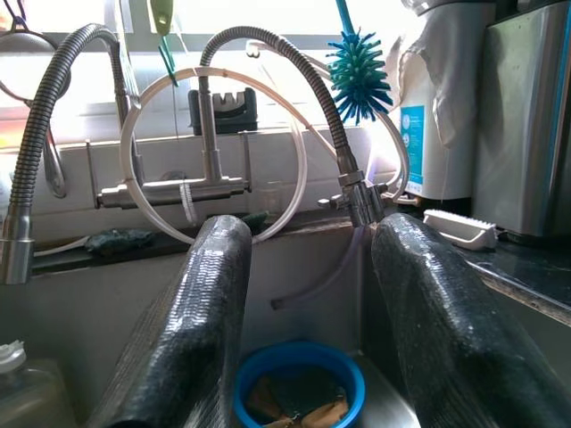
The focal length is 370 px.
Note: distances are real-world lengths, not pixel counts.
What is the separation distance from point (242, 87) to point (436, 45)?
247mm

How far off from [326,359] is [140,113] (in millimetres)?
397

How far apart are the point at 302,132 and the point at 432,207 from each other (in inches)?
8.17

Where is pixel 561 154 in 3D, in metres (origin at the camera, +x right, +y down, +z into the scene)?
(0.264, -0.056, 0.338)

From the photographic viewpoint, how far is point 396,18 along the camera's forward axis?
1.525 feet

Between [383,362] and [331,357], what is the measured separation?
75 mm

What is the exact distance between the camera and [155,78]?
0.42 m

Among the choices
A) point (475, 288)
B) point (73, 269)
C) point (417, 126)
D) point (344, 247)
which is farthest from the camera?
point (344, 247)

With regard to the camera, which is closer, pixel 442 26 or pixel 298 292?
pixel 442 26

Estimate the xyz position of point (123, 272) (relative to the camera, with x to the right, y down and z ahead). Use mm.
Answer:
(-195, 71, 420)

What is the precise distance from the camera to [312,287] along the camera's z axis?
0.50m

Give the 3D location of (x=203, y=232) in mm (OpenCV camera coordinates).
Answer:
(-22, 5, 94)

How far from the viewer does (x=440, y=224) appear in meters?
0.40

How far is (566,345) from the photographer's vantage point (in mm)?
247

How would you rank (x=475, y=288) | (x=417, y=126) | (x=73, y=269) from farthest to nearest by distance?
(x=417, y=126) > (x=73, y=269) > (x=475, y=288)

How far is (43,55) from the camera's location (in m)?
0.41

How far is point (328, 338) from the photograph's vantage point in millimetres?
525

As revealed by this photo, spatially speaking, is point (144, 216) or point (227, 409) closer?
point (227, 409)

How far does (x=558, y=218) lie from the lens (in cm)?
35.1

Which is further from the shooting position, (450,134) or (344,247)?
(344,247)

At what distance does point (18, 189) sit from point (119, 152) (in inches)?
6.78

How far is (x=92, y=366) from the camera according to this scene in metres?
0.43

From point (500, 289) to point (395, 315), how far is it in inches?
10.44
